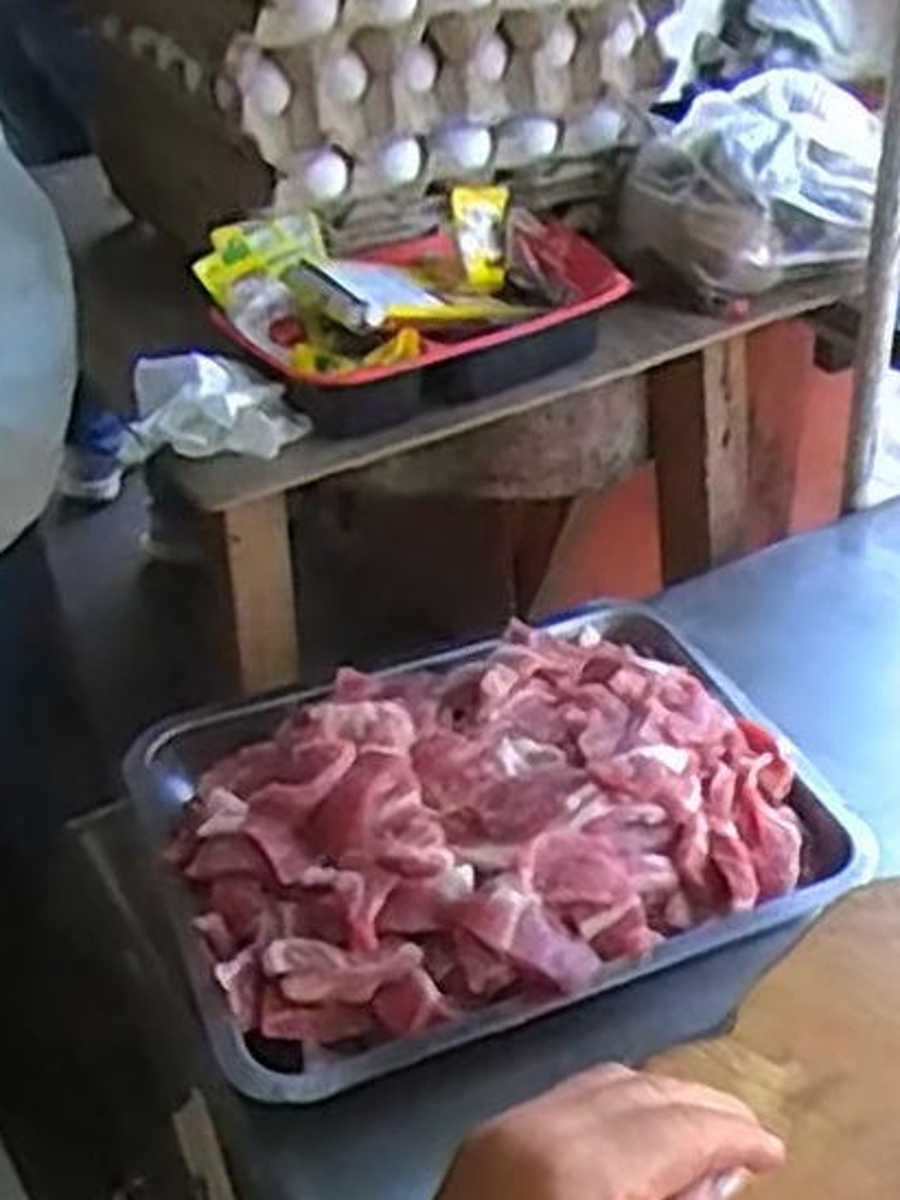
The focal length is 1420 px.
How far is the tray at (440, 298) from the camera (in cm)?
81.2
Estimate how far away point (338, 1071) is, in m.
0.649
